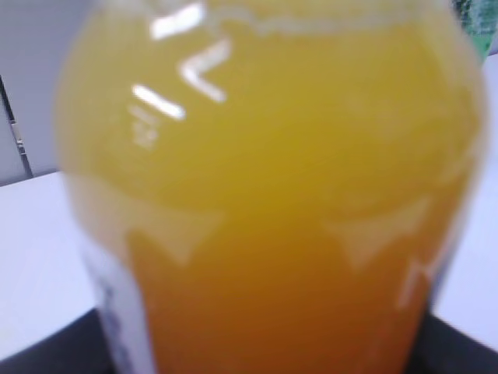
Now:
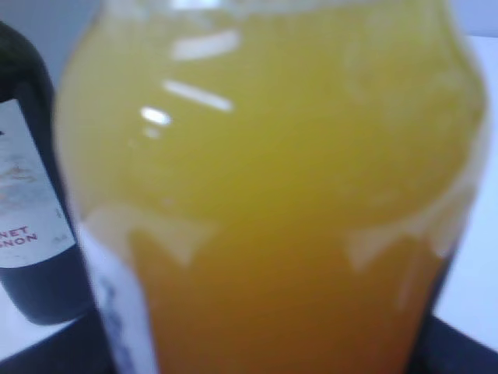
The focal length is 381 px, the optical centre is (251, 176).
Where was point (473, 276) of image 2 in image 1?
out of view
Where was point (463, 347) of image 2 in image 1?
on the gripper
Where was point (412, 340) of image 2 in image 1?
on the gripper
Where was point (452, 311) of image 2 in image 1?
out of view
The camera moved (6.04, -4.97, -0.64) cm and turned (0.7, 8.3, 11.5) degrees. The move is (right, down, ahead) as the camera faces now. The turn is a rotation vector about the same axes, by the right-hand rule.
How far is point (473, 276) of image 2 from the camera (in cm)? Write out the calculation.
Match in image 1: out of view, so can't triangulate
Depth ≈ 22.0 cm
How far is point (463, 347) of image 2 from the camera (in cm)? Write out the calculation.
Match in image 1: it moves with the camera, so can't triangulate
Depth ≈ 7.0 cm
